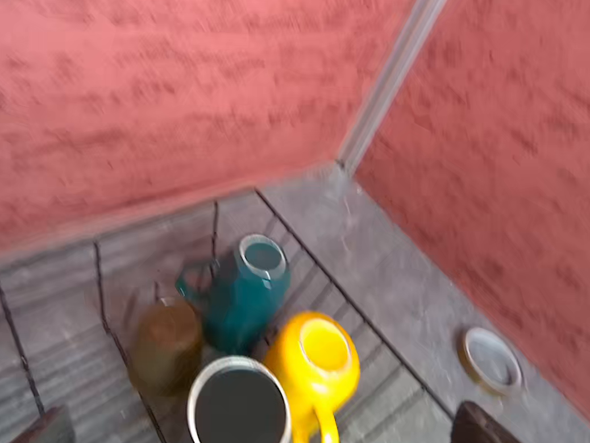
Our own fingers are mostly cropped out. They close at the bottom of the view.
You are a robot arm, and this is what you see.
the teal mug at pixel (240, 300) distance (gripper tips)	28.0 centimeters
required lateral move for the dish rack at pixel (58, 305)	left
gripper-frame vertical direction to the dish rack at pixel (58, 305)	down
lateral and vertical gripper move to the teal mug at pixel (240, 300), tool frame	1.6 centimeters left; 15.4 centimeters down
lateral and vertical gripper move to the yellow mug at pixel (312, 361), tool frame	4.8 centimeters right; 17.6 centimeters down
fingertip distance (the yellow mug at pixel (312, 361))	25.8 centimeters
